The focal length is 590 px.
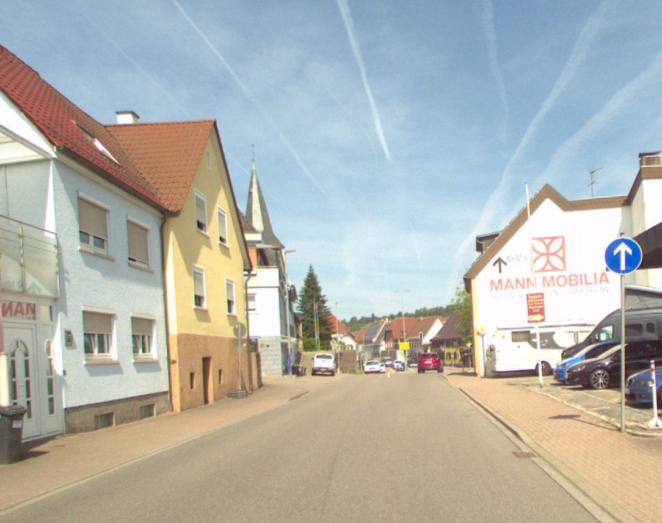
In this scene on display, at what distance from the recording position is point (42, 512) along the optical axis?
677 cm

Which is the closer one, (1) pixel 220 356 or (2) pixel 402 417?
(2) pixel 402 417

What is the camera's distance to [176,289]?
19.5 m

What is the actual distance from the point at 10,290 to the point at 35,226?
241cm

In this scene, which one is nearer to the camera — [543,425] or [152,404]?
[543,425]

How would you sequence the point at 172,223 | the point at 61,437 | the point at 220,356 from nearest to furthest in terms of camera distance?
the point at 61,437 < the point at 172,223 < the point at 220,356

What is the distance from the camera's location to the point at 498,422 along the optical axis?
1220cm

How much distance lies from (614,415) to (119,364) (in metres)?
11.9

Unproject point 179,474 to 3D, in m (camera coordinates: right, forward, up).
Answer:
(-2.05, 8.28, -2.94)

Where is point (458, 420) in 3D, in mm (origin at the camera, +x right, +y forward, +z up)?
(2857, 12564, -3491)

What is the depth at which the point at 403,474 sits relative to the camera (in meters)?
7.23

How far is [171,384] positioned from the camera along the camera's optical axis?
18.9m

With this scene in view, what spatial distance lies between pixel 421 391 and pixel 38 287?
1496 centimetres

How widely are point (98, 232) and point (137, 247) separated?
2179 mm

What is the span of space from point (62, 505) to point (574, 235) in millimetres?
29964

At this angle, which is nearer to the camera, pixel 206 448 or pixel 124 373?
pixel 206 448

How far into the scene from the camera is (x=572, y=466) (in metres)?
7.12

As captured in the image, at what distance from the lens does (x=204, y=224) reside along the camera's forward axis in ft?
74.5

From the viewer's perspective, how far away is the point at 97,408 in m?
14.6

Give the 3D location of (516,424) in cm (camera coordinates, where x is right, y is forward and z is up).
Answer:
(373, 1108, -319)

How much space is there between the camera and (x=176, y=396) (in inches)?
758

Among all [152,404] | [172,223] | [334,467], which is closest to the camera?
[334,467]

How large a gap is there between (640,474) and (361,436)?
17.9 feet
